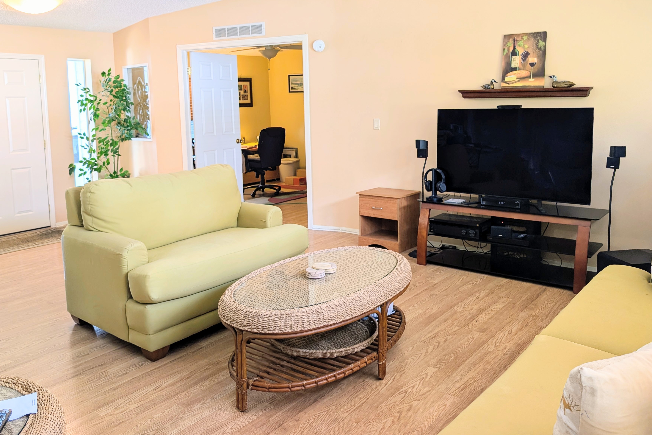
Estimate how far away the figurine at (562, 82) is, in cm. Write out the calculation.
Endpoints: (549, 76), (573, 85)
True size ≈ 21.3 cm
Apparent size = √((573 - 549)² + (85 - 76)²) = 26 px
Focal length ≈ 530 px
Depth = focal length · true size / apparent size = 530 · 21.3 / 26 = 434.2 cm
